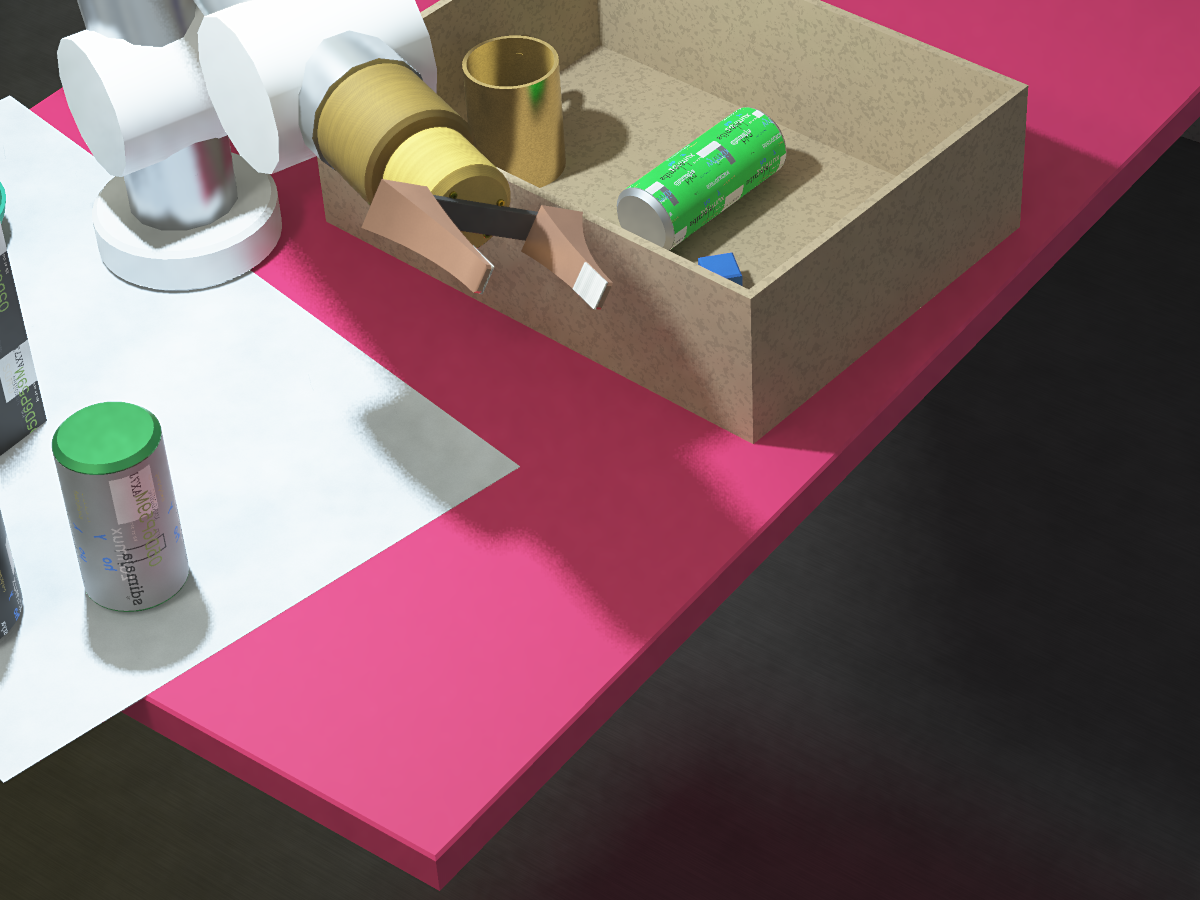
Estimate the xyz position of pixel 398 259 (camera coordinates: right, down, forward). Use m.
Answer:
(-0.144, -0.136, 2.000)

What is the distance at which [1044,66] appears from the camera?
2.144 meters

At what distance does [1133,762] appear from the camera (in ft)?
8.143

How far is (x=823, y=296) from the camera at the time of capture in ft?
5.967

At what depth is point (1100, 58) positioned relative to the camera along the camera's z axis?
2.149m

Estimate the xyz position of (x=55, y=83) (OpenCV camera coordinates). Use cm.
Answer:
(-66.0, -44.5, 339.8)

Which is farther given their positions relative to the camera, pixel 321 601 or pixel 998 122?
pixel 998 122

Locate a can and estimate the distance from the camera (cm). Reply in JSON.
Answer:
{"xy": [121, 505], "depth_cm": 167.5}

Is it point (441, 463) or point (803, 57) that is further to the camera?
point (803, 57)

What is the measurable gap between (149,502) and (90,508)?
0.035 m

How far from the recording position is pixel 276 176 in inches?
82.07

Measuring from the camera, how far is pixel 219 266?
6.474 ft

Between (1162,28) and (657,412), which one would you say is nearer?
(657,412)

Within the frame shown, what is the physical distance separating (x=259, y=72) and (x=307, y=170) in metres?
0.447

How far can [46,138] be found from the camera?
84.13 inches

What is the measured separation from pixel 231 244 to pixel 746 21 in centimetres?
41.5

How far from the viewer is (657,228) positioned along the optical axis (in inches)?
77.07

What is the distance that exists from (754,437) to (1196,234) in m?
1.368
